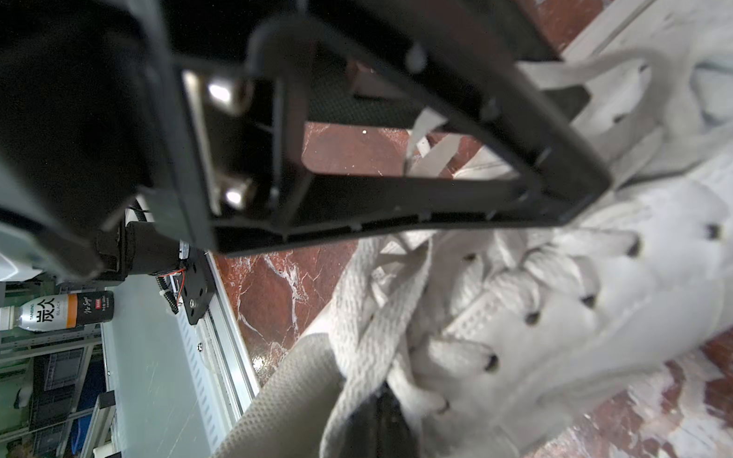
The photo places pixel (288, 336) at a depth of two hundred eighty-two millimetres.
From where the picture was taken, pixel (670, 457) is about one hundred eighteen millimetres away.
The estimated depth of pixel (410, 433) from the camera is seventy-five millimetres.
From the viewpoint of this photo, pixel (182, 456) is four hundred twenty-two millimetres away.
Pixel (599, 235) sits sixty-six millimetres from the camera.
From the viewpoint of this photo, pixel (436, 205) is sixty-six millimetres away.
In this image, the depth of pixel (376, 381) is roughly seventy-five millimetres.
Pixel (599, 235) lies at a distance from pixel (436, 205) of about thirty-five millimetres.
